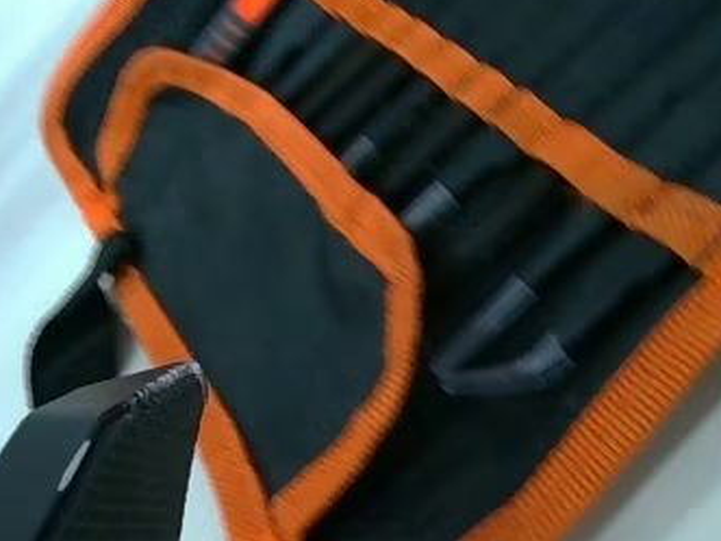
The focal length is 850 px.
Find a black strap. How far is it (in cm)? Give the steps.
Pixel: (79, 344)
Edges: (58, 304), (122, 350)
Size in pixels = √((122 − 58)² + (350 − 304)²) = 79 px
Real size ≈ 2.1 cm
Depth = focal length × real size / size in pixels = 850 × 2.1 / 79 = 22.6 cm
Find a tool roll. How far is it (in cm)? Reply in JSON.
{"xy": [457, 122], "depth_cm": 18.0}
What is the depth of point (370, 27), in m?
0.208
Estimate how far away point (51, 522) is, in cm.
6.2
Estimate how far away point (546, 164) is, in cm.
16.0
